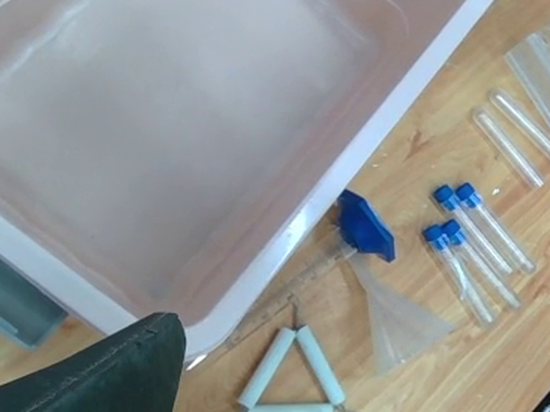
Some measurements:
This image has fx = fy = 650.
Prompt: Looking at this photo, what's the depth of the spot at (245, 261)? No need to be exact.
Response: Around 29 cm

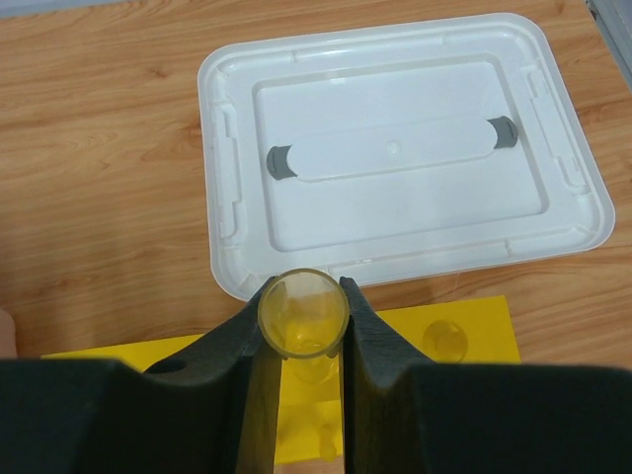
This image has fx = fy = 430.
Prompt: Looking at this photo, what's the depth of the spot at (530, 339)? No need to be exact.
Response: Around 29 cm

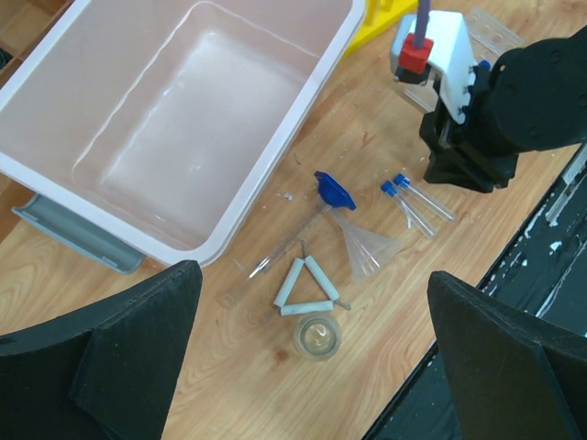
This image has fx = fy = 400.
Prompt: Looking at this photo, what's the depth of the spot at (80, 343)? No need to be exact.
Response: Around 8 cm

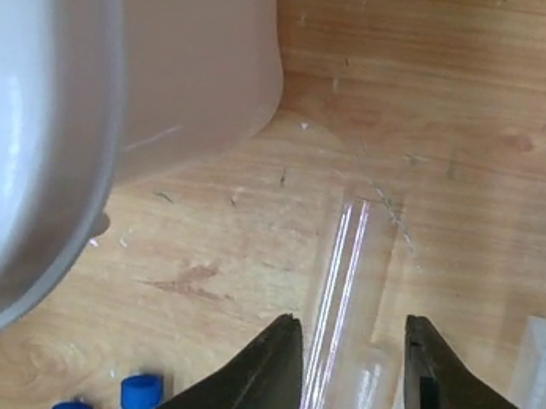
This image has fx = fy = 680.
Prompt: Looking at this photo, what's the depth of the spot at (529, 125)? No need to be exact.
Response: Around 19 cm

